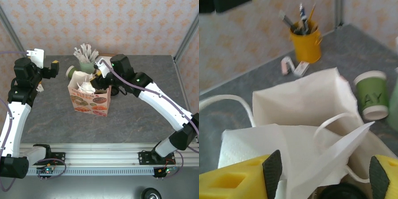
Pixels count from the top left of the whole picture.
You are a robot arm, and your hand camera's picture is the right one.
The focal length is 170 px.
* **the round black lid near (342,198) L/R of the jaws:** right
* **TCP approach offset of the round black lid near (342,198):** 4.1 in
